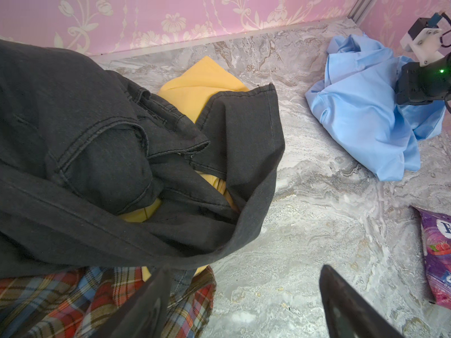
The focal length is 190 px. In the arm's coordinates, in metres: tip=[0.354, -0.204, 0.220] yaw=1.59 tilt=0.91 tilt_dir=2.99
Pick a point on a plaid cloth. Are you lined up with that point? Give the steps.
Plaid cloth: pixel (63, 299)
Spot straight below the gripper: (214, 265)
Offset right in the image: about -0.140 m
Offset up in the image: about -0.023 m
Image right, in the arm's axes = (cos(yaw), sin(yaw)) = (cos(1.59), sin(1.59)) = (-0.019, 1.000)
Image up, in the arm's axes = (-sin(yaw), cos(yaw)) = (-1.000, -0.019)
Move = offset right * image right + offset up * image up = -0.140 * (-0.019, 1.000) + (-0.023) * (-1.000, -0.019) = (0.026, -0.140) m
Target = tip + move = (0.354, -0.204) + (0.026, -0.140) = (0.380, -0.344) m
Distance to move = sqrt(0.026^2 + (-0.140)^2) = 0.142 m
Lined up (within 0.02 m)? 0.142 >= 0.02, so no
